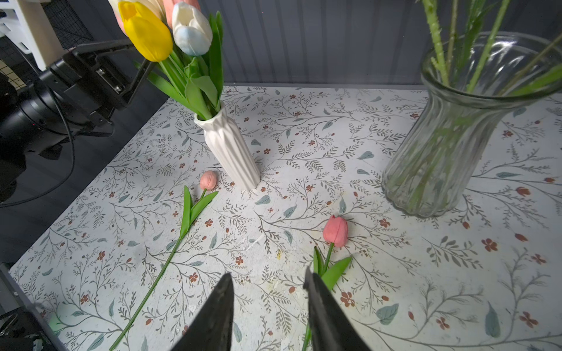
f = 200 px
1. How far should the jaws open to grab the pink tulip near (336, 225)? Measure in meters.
0.035 m.
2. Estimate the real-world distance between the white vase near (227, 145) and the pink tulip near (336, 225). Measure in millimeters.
212 mm.
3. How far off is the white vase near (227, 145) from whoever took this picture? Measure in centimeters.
32.6 cm.
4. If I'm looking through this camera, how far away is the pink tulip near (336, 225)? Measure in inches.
12.1 in.
